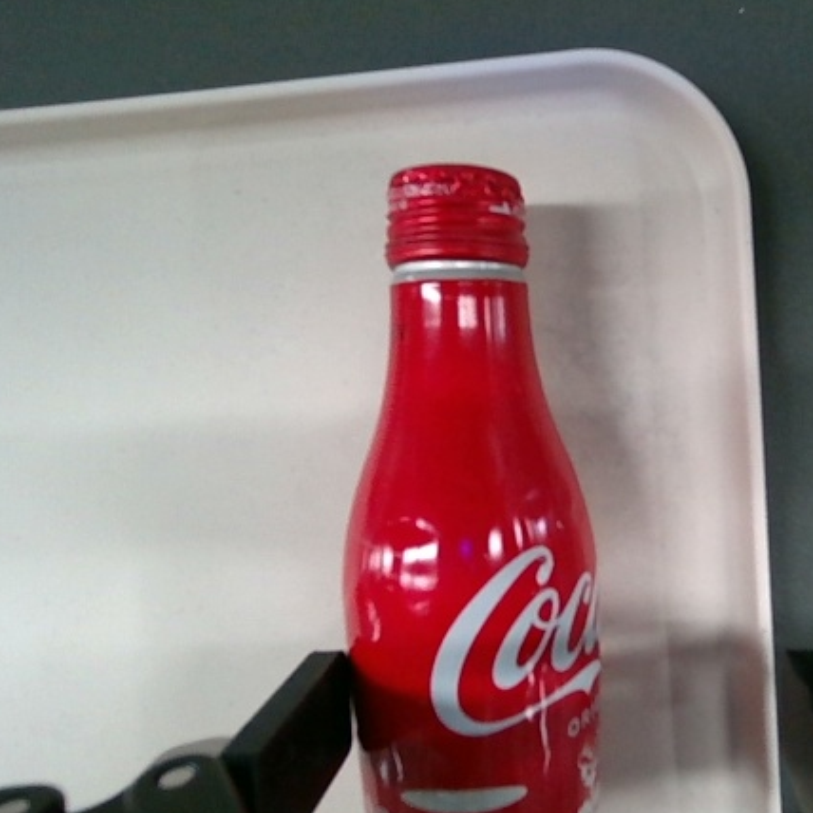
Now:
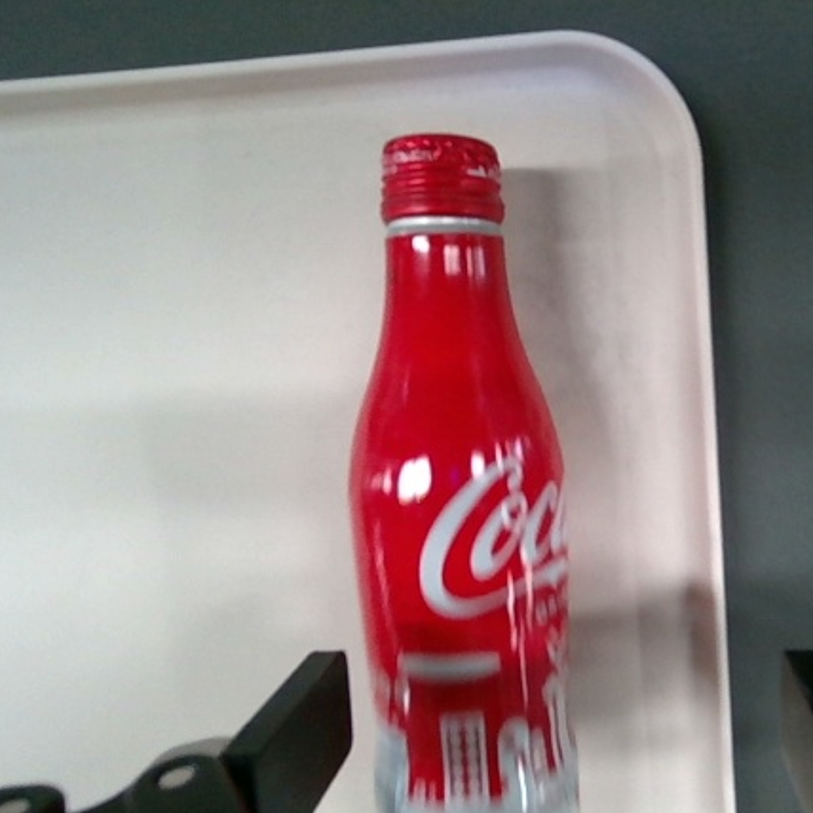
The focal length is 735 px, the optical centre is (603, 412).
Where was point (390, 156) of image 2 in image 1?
[399, 190]
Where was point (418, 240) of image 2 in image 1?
[429, 287]
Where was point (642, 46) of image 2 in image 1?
[682, 66]
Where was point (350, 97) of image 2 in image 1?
[352, 127]
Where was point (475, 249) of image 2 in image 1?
[495, 299]
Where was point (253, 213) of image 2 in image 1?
[244, 256]
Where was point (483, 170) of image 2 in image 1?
[507, 205]
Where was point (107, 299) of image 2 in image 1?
[83, 350]
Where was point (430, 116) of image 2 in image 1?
[444, 146]
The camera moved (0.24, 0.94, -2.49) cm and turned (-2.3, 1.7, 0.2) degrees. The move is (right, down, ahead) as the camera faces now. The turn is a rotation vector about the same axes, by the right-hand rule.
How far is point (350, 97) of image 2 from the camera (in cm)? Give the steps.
Match in image 1: (352, 127)
Lens distortion: small
With the camera's turn undone = (352, 127) rotated by (2.3, -1.7, -0.2) degrees = (322, 90)
Disparity in x = 322 − 350 = -28 px
Pixels from centre = 322 − 603 = -281 px
Depth = (focal length × move right − pixels from centre × move ahead) ÷ disparity = (735 × 0.24 − (-281) × (-2.49)) ÷ (-28) = (176.4 − 699.69) ÷ (-28) = -523.29 ÷ (-28) = 18.7 cm
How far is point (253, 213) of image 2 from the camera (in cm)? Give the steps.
Match in image 1: (244, 256)
Lens distortion: small
With the camera's turn undone = (244, 256) rotated by (2.3, -1.7, -0.2) degrees = (212, 224)
Disparity in x = 212 − 253 = -41 px
Pixels from centre = 212 − 603 = -391 px
Depth = (focal length × move right − pixels from centre × move ahead) ÷ disparity = (735 × 0.24 − (-391) × (-2.49)) ÷ (-41) = (176.4 − 973.59) ÷ (-41) = -797.19 ÷ (-41) = 19.4 cm
